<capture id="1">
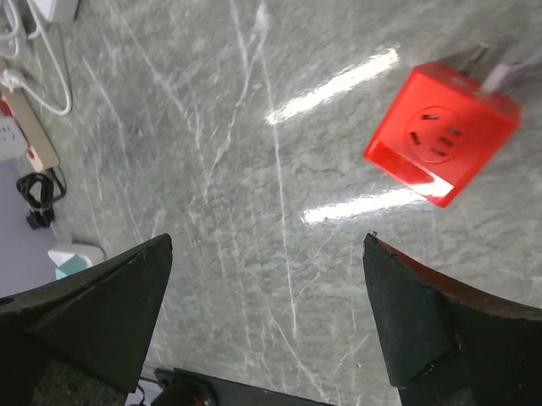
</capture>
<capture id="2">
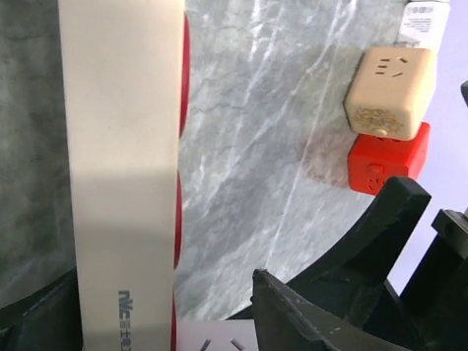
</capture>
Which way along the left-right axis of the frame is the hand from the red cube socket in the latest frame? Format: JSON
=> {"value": "left"}
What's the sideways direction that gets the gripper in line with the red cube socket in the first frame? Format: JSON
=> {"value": "right"}
